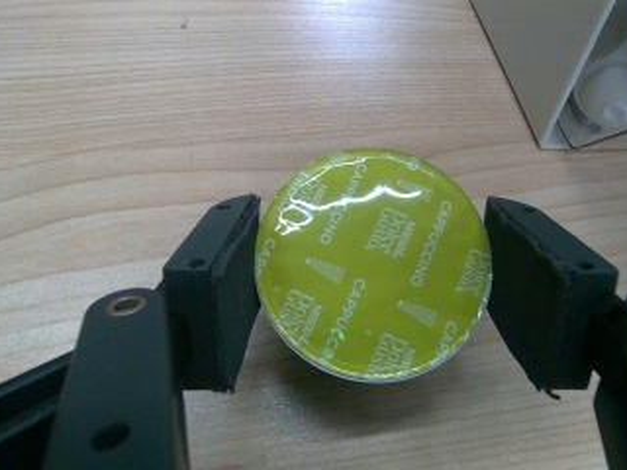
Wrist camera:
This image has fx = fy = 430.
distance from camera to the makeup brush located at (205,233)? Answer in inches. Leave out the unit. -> No makeup brush visible
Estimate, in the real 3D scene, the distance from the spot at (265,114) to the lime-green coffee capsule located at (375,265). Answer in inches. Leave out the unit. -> 3.8
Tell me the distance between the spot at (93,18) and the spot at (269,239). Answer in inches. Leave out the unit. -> 6.2
